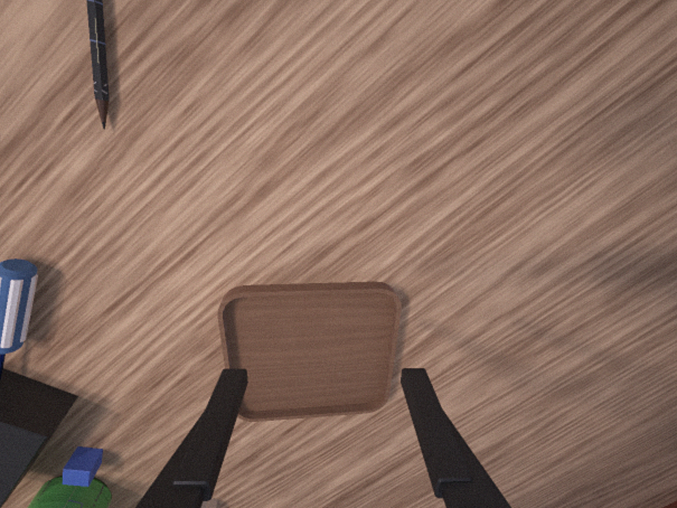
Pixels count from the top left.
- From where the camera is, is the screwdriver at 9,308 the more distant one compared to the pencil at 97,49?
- Yep
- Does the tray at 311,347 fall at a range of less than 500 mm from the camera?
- Yep
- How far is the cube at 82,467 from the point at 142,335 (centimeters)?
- Approximately 14.9 cm
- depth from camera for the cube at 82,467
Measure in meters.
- Approximately 0.282 m
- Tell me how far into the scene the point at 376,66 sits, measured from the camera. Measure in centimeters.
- Approximately 19.8 cm
